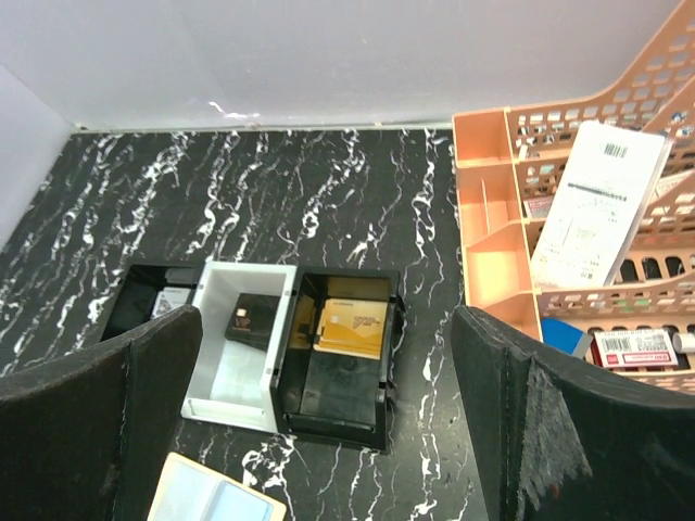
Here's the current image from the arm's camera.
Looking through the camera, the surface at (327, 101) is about 678 mm away.
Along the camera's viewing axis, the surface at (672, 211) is 411 mm out.
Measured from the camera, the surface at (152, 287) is 588 mm away.
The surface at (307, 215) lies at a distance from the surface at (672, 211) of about 431 mm.
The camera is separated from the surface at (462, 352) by 135 mm.
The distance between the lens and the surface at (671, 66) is 450 mm.
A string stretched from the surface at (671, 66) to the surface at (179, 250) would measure 660 mm.
